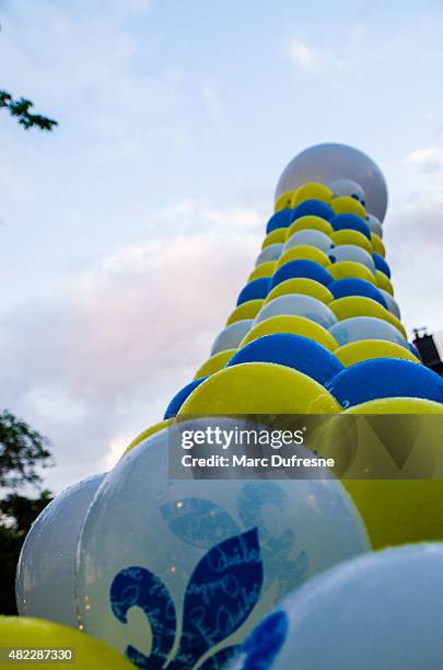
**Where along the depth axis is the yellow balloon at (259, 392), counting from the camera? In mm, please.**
1358 mm

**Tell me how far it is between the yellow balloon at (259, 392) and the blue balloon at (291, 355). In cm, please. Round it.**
38 cm

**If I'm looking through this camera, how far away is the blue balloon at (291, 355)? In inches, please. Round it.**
68 in

